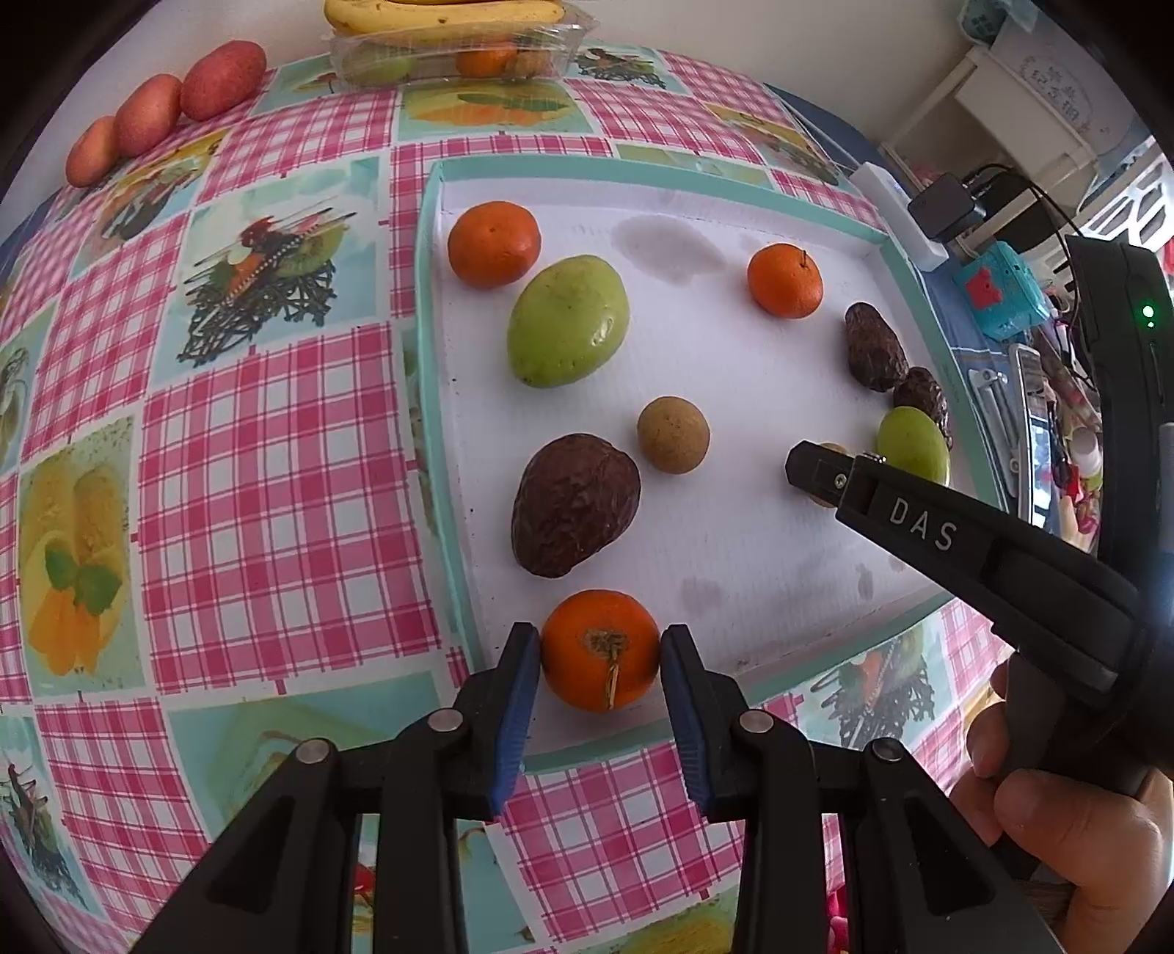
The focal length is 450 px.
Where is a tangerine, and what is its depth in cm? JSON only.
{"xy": [600, 665], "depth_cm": 11.6}
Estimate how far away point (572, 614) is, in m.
0.125
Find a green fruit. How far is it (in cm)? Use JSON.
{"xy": [914, 445], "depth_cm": 16.8}
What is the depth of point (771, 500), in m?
0.174
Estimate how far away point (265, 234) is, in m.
0.141
